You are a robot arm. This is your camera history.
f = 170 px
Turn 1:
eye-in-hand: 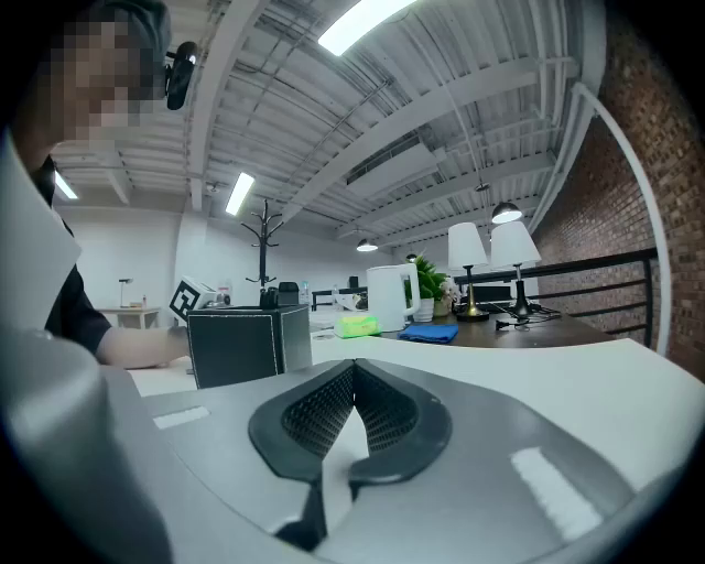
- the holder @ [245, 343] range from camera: 10 centimeters.
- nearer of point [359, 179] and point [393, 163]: Point [393, 163].
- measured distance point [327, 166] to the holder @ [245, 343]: 304 centimeters.
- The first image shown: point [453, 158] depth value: 236 centimeters.
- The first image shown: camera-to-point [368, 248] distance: 437 centimeters.
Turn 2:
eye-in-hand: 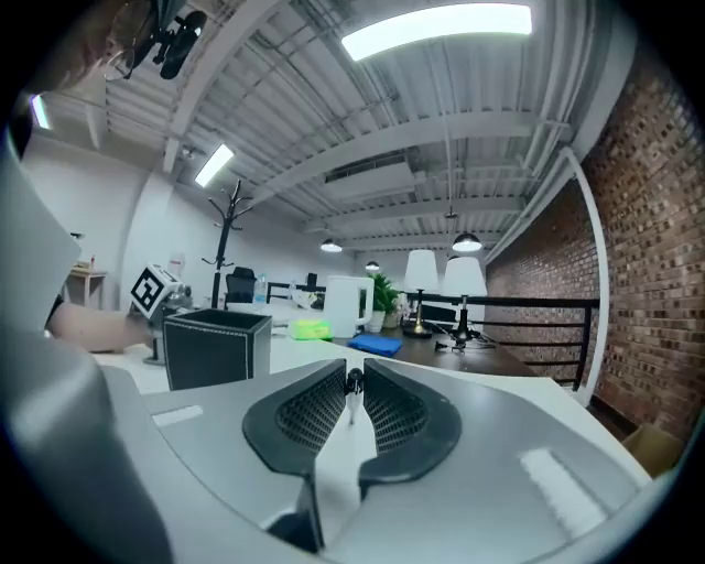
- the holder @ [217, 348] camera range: 11 centimeters.
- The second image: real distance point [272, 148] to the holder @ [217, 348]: 330 centimeters.
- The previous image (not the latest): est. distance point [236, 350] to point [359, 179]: 306 centimeters.
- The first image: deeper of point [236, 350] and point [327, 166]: Point [327, 166].
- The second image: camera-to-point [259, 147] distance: 213 centimeters.
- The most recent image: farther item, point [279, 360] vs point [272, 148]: Point [272, 148].
